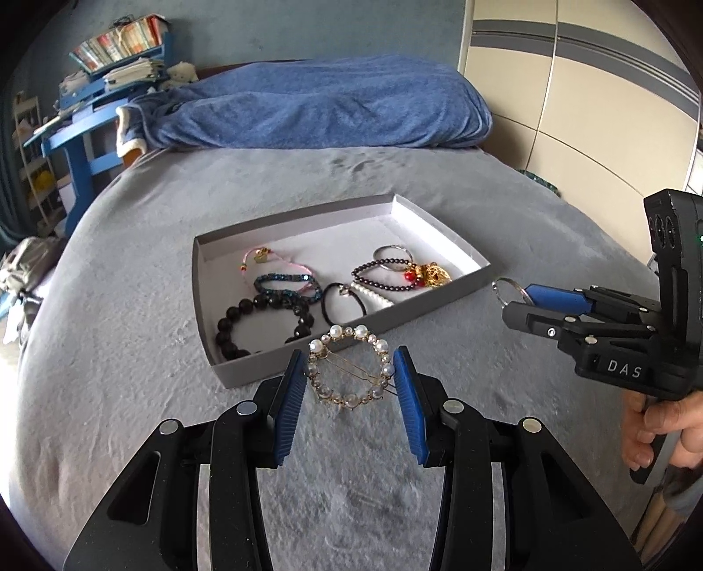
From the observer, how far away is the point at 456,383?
0.675 feet

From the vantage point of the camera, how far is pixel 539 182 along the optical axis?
3.391 ft

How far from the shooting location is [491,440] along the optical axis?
0.209 ft

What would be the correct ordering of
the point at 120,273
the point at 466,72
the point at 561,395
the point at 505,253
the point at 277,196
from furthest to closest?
1. the point at 466,72
2. the point at 277,196
3. the point at 505,253
4. the point at 120,273
5. the point at 561,395

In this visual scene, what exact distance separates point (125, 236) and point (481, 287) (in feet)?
1.746

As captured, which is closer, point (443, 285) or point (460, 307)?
point (443, 285)

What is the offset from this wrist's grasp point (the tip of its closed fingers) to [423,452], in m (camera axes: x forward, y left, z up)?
(-0.067, -0.020, -0.010)

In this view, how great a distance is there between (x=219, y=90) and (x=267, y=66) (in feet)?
0.703

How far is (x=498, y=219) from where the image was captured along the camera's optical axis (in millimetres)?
454

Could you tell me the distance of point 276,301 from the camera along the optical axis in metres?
0.246

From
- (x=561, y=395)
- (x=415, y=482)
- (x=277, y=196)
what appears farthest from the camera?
(x=277, y=196)

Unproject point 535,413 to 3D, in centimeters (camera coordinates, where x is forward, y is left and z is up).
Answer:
(18.0, -16.1, -10.8)

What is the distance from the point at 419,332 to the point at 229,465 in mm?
215

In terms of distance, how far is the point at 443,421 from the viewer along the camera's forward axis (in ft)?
0.234

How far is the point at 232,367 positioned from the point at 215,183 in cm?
46.0

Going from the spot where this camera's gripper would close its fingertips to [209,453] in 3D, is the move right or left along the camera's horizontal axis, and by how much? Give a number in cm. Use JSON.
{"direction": "left", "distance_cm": 4.2}

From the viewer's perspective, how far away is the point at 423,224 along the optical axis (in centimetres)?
35.6

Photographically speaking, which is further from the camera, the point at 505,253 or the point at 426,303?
the point at 505,253

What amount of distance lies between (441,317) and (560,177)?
1386mm

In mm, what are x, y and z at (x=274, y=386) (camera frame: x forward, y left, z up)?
(89, 27, -34)

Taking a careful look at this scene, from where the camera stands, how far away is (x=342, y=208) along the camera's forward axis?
35.8 cm

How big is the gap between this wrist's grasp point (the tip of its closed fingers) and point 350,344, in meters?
0.095

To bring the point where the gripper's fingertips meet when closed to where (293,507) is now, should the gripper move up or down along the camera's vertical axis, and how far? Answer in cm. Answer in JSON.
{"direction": "down", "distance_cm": 10.4}

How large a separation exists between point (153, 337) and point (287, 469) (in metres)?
0.177

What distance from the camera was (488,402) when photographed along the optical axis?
0.629ft

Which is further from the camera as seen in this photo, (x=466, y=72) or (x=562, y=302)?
(x=466, y=72)

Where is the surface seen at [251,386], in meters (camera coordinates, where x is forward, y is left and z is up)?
(0.192, 0.078, -0.075)
